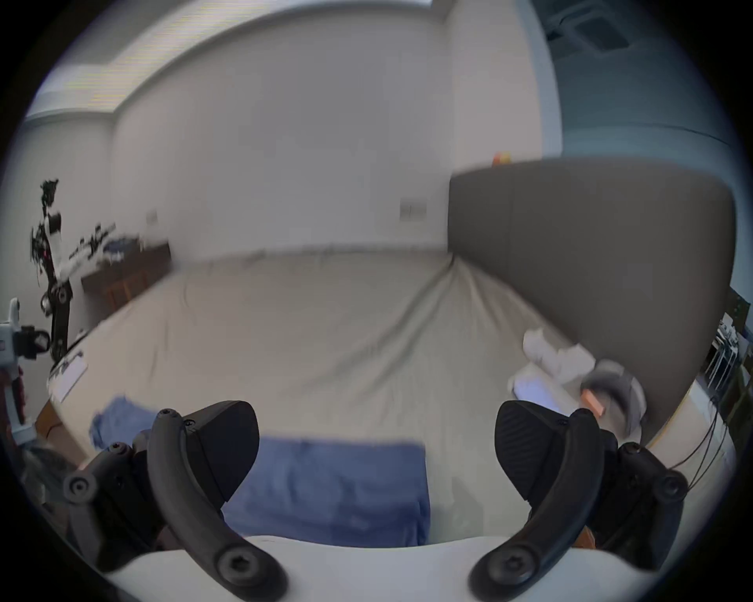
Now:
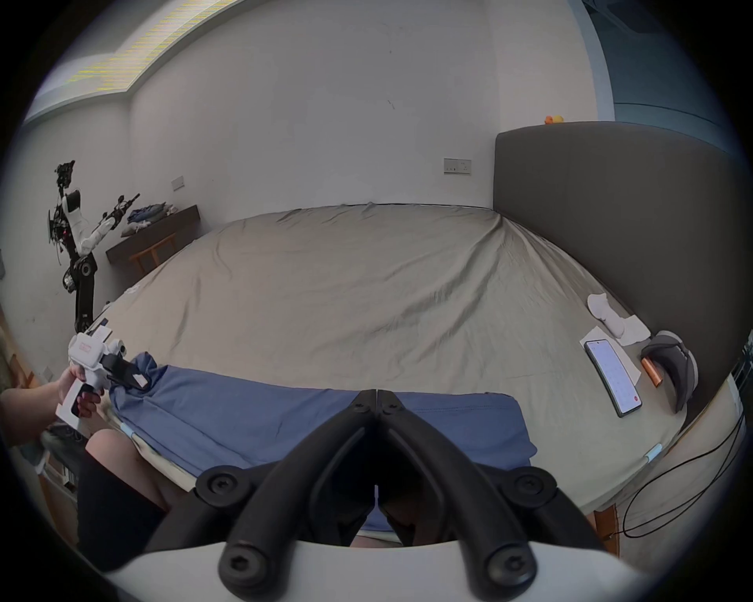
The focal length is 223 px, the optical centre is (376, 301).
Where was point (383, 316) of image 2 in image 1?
[322, 367]
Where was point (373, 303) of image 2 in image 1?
[315, 355]
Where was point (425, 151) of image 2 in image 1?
[382, 196]
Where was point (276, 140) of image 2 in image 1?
[244, 182]
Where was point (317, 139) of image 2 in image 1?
[281, 183]
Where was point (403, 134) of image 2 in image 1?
[362, 180]
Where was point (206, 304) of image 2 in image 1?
[175, 349]
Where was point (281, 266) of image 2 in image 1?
[241, 315]
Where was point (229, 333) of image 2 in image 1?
[195, 378]
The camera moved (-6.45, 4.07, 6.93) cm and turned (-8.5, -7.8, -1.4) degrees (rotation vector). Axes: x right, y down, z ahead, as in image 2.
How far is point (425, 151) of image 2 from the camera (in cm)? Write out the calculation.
Same point in image 1: (382, 196)
Lens distortion: too large to triangulate
Depth ≈ 112.0 cm
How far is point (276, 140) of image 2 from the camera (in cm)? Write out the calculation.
Same point in image 1: (244, 182)
Lens distortion: too large to triangulate
Depth ≈ 110.6 cm
